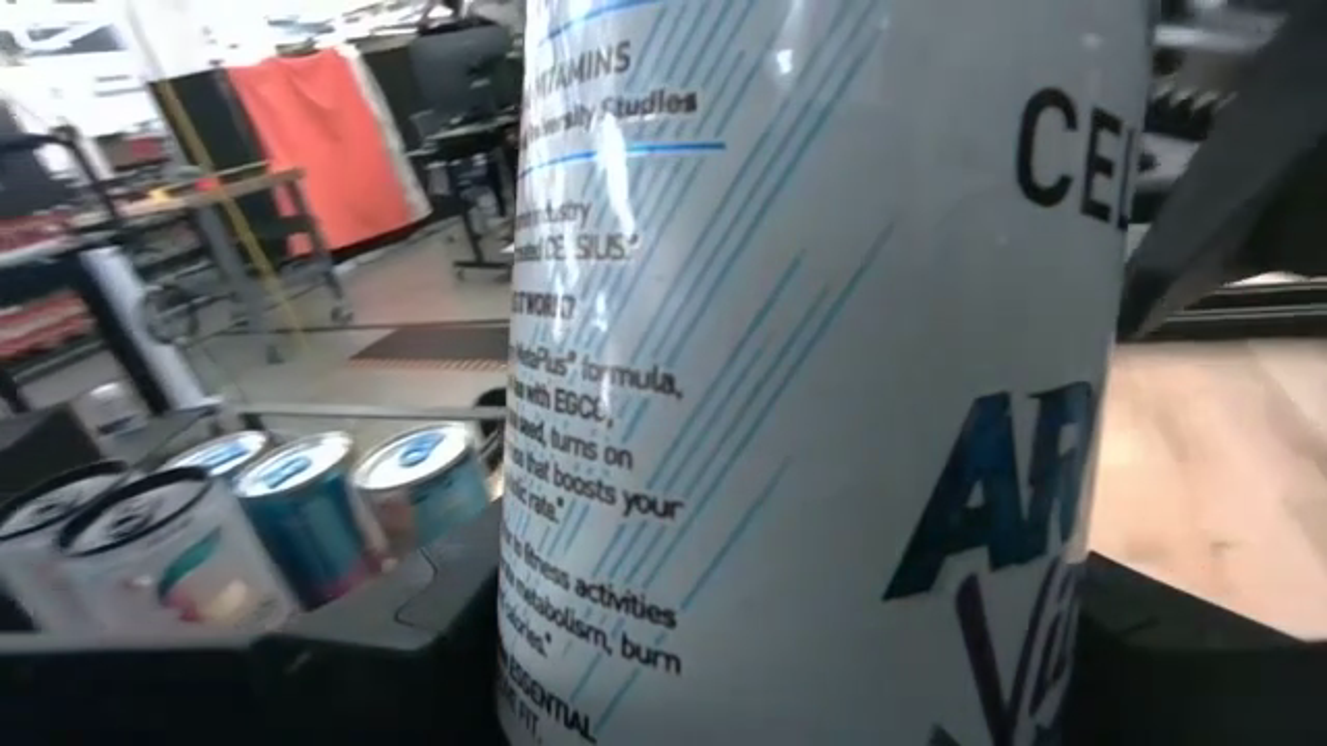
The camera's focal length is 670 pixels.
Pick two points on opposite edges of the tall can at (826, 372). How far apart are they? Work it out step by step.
Physical size ≈ 5.5 cm
Opposite edges: (511, 360), (1102, 384)
Size in pixels = sqrt((1102 - 511)^2 + (384 - 360)^2) = 591 px
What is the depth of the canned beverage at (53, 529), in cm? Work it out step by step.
Physical size ≈ 6.5 cm
Opposite edges: (31, 619), (69, 470)
Size in pixels = sqrt((69 - 31)^2 + (619 - 470)^2) = 154 px
Depth = focal length * physical size / size in pixels = 670 * 6.5 / 154 = 28.3 cm
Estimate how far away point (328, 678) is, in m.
0.04
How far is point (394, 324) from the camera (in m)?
4.06
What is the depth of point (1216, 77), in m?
0.13
